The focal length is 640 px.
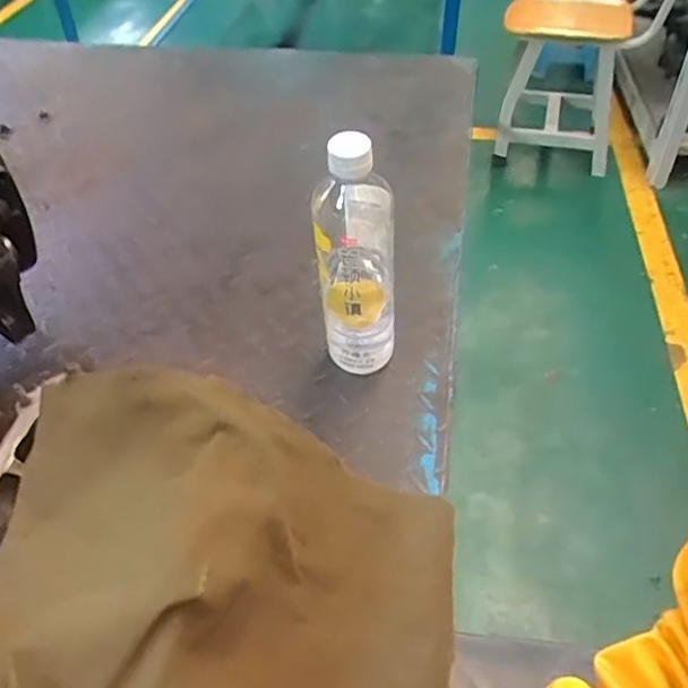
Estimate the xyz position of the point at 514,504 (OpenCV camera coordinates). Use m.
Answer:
(0.326, 0.307, 1.226)

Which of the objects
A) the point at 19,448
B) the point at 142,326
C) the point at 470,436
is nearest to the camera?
the point at 19,448

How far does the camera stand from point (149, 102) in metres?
0.968

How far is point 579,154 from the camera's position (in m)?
2.088

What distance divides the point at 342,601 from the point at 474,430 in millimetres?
940

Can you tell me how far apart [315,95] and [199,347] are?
0.490m

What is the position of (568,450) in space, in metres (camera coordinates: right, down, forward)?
(0.475, 0.226, 1.355)

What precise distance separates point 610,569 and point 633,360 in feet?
1.967

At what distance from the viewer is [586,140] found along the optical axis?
219.0cm

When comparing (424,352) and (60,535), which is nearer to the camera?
(60,535)

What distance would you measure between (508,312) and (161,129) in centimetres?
97.8

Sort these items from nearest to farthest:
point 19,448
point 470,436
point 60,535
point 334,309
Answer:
1. point 60,535
2. point 19,448
3. point 334,309
4. point 470,436

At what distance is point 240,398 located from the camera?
391 mm

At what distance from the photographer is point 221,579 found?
320mm

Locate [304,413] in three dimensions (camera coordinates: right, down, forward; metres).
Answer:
(-0.034, 0.060, 0.551)

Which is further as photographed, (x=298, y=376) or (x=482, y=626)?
(x=482, y=626)

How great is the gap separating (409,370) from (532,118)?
1802mm

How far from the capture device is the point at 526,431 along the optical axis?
53.78 inches

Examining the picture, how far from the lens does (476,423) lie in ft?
4.350

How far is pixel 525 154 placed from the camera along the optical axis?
2.067 meters

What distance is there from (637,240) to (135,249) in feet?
5.200

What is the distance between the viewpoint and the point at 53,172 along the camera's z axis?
85.5 centimetres

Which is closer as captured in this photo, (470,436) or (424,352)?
(424,352)
